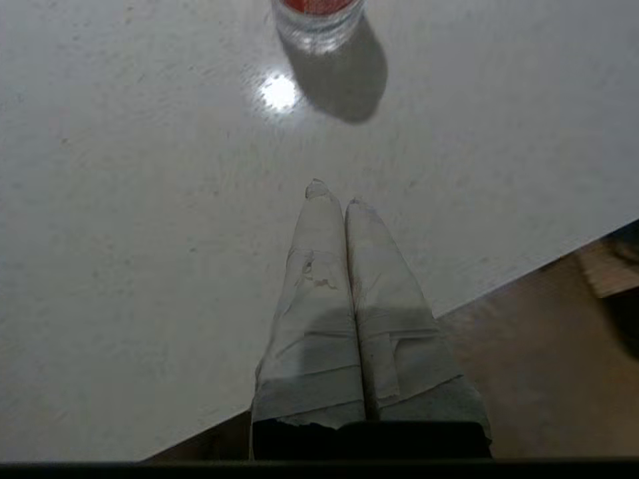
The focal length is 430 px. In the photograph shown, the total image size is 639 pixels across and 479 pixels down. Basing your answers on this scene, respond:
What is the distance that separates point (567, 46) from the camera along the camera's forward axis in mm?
326

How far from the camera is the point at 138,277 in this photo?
0.322 m

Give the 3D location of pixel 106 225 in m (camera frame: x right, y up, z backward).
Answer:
(-0.162, 0.010, -0.321)

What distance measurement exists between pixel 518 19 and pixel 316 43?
154 mm

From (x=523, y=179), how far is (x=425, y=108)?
0.302ft

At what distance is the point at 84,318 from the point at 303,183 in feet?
0.644

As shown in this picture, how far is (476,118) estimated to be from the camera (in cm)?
32.5

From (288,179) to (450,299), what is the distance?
0.501 ft

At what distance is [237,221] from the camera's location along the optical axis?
32.3 centimetres

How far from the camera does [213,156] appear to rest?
0.322m

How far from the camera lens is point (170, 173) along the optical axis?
32.2 centimetres

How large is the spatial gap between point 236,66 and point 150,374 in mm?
243

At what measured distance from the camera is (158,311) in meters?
0.322

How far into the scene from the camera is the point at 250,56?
32.2 cm

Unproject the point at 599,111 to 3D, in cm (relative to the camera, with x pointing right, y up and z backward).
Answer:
(21.1, 9.7, -32.8)

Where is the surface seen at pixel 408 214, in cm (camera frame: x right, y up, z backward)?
(6.6, 1.9, -32.5)

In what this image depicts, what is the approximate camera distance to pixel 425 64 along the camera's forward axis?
32.4cm

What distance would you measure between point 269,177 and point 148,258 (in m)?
0.111
